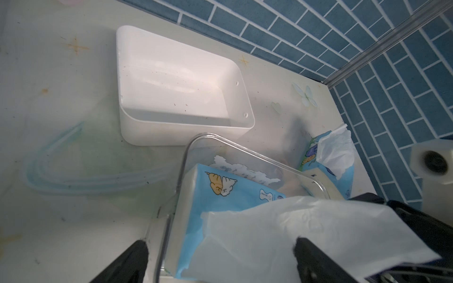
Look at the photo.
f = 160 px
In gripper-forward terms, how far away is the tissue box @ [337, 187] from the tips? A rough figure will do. 19 cm
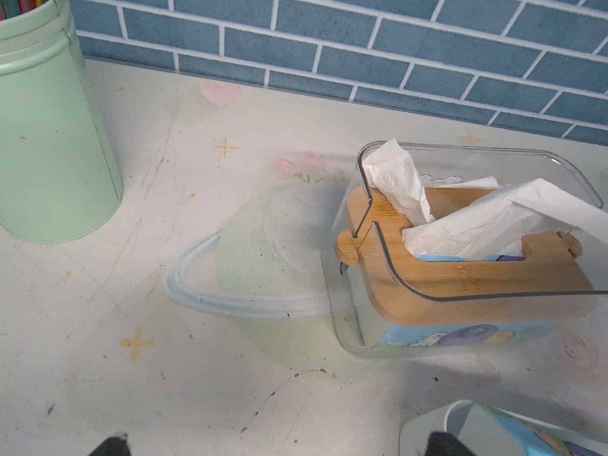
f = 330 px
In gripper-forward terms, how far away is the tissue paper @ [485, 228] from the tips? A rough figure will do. 14 cm
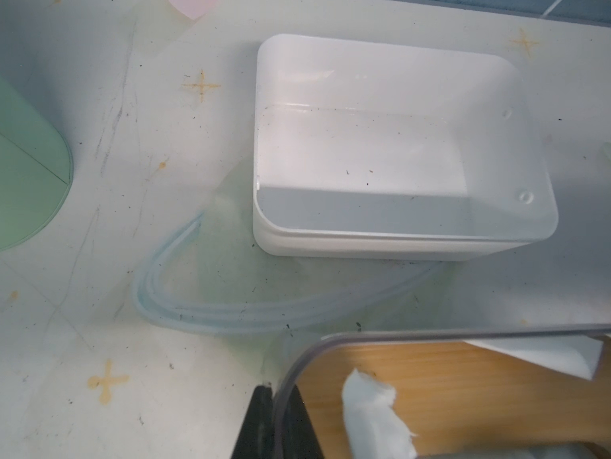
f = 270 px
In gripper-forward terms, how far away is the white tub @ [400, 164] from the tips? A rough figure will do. 16 cm
